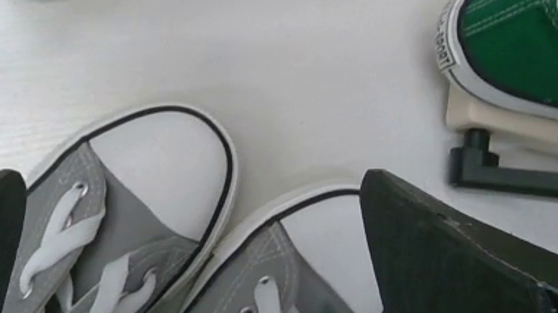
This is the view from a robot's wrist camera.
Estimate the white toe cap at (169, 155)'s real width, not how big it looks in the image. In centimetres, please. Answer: approx. 5.7 cm
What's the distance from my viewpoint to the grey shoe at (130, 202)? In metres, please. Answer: approx. 0.254 m
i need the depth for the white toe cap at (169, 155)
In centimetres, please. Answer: approx. 26.3 cm
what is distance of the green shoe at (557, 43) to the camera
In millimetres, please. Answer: approx. 255 mm
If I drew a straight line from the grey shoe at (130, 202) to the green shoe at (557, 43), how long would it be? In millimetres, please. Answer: approx. 207 mm
